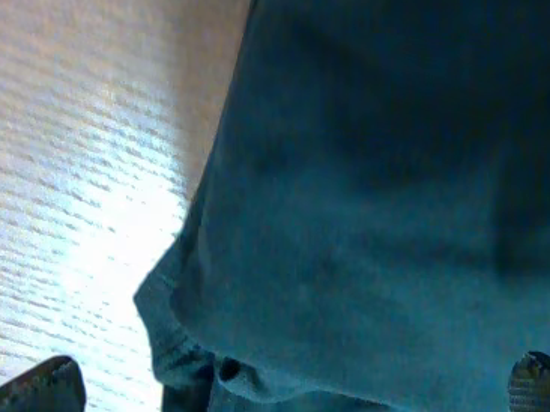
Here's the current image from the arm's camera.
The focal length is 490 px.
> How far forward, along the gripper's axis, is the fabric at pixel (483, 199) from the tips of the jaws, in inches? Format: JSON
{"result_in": 1.8}
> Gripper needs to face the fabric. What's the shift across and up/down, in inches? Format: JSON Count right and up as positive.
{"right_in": 1.9, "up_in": 0.7}
